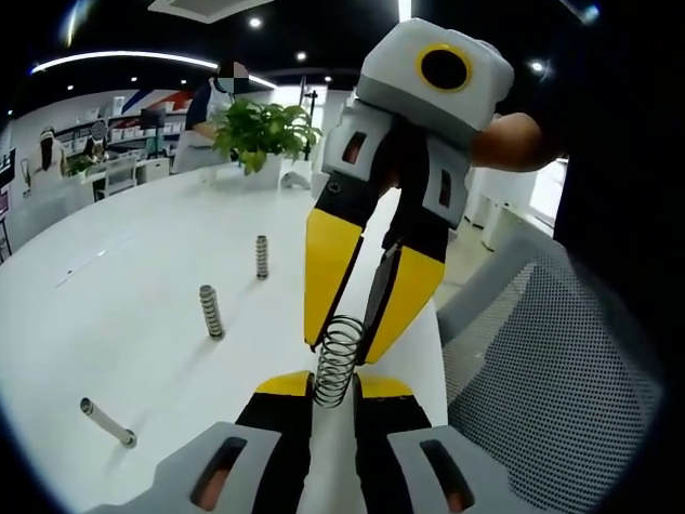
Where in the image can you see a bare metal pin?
[108,423]

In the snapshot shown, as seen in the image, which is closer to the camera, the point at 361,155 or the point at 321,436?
the point at 361,155

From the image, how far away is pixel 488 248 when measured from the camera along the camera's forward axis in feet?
10.90

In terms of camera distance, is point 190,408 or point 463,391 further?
point 463,391

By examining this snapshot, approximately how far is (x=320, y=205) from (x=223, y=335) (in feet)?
0.58

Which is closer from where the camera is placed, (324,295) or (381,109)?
(324,295)

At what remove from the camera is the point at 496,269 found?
0.23 metres

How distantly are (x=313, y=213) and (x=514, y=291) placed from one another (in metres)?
0.25

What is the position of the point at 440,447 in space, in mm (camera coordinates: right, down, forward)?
(28, 54, 44)

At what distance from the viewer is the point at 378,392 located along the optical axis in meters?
0.08

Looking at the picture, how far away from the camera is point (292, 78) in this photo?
3.91 metres

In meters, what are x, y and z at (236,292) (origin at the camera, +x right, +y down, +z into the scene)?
(-0.127, 0.042, 0.251)

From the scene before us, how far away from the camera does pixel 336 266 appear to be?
0.08m

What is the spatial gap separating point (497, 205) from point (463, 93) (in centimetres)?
418.8

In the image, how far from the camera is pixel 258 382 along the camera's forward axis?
157 mm

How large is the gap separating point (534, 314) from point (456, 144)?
194mm

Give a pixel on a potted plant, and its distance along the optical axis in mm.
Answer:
(262, 128), 612 mm

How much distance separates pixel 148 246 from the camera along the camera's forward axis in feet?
1.00

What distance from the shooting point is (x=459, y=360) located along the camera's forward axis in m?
0.23
